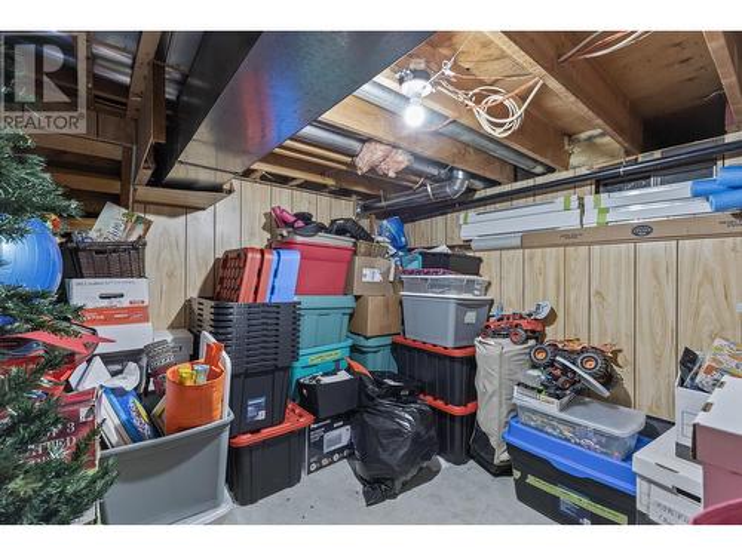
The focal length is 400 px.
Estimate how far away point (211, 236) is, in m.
2.466
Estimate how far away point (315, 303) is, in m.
2.270
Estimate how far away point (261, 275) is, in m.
1.909
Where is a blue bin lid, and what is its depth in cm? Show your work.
Position in the image: (575, 457)
Edges: (505, 432), (635, 479)
Apparent span = sqrt((635 - 505)^2 + (479 - 432)^2) = 138 px
True span: about 58.0 cm
Distance from the camera = focal length * true span / apparent span = 400 * 58.0 / 138 = 168.1 cm
